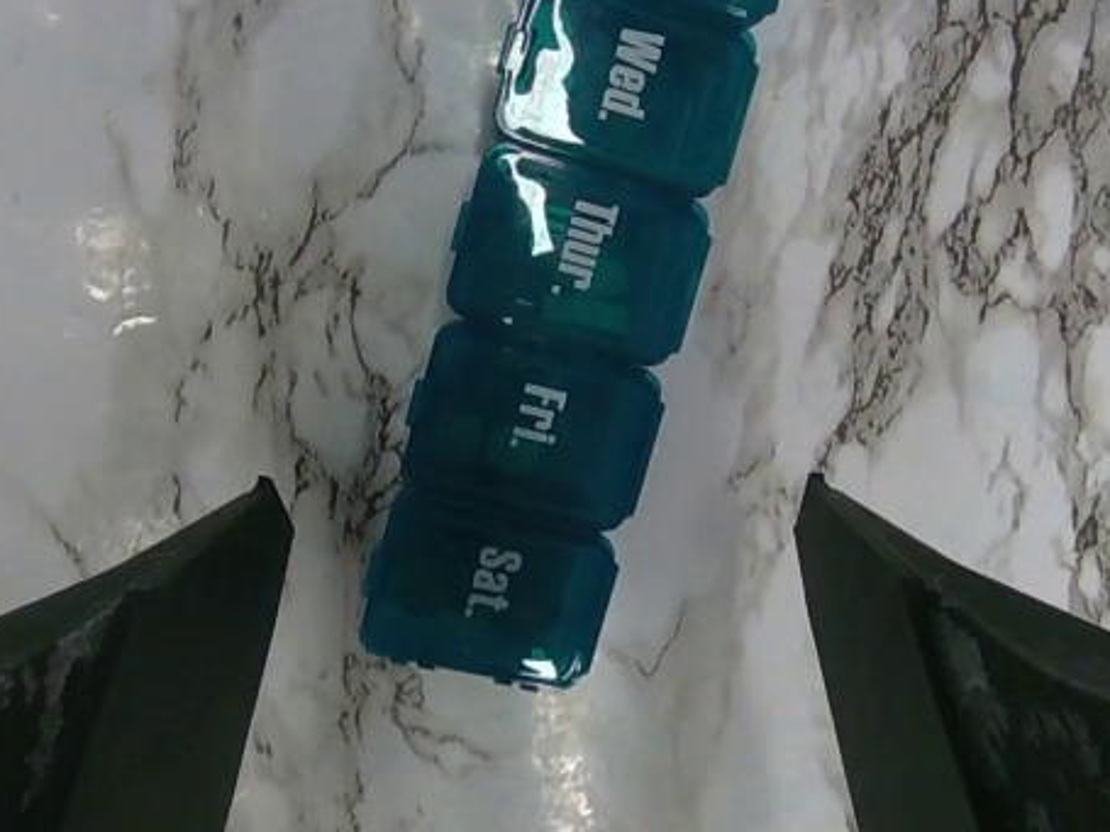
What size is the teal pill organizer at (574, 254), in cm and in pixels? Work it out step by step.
Real size ≈ 4.0 cm
Opposite edges: (460, 224), (696, 288)
Apparent size = √((696 − 460)² + (288 − 224)²) = 245 px
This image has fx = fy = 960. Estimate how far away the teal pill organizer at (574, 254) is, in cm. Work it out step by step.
Depth = focal length × real size ÷ apparent size = 960 × 4.0 ÷ 245 = 15.7 cm
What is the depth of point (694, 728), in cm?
19.4
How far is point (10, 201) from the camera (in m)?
0.162
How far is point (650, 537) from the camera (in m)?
0.188
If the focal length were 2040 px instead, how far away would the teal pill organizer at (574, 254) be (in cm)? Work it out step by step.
Depth = focal length × real size ÷ apparent size = 2040 × 4.0 ÷ 245 = 33.3 cm
